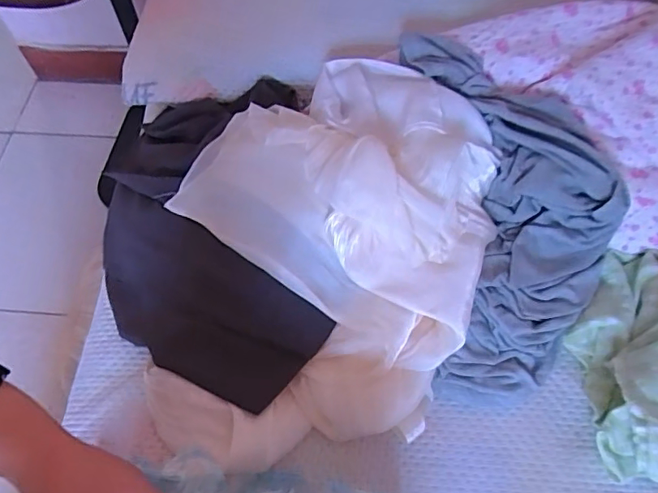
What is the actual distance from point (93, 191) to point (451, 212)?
3.660 ft

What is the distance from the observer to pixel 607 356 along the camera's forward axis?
0.600m

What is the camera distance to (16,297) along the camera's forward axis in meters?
1.220

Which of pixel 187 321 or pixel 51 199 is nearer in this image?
pixel 187 321

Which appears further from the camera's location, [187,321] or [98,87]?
[98,87]

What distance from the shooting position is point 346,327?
0.582 meters

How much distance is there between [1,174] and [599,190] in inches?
59.62

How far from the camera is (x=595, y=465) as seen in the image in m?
0.564

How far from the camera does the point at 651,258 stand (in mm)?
636

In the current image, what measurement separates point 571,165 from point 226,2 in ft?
2.783

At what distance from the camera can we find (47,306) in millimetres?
1188

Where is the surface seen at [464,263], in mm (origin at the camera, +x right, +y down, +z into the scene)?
(152, 19, 581)

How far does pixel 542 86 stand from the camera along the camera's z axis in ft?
2.170

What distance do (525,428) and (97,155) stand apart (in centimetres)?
130.8

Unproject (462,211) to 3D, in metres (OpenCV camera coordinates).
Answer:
(0.157, -0.041, 0.606)

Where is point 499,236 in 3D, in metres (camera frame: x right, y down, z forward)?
(0.204, -0.012, 0.619)

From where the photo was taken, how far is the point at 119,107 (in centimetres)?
144.9

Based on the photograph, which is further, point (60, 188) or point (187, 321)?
point (60, 188)

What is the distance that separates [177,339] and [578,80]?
567 millimetres

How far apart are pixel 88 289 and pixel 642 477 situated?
110.1 centimetres

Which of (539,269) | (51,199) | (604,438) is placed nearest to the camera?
(604,438)

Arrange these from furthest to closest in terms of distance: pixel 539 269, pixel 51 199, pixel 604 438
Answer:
pixel 51 199 > pixel 539 269 > pixel 604 438

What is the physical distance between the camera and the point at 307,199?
59.1cm
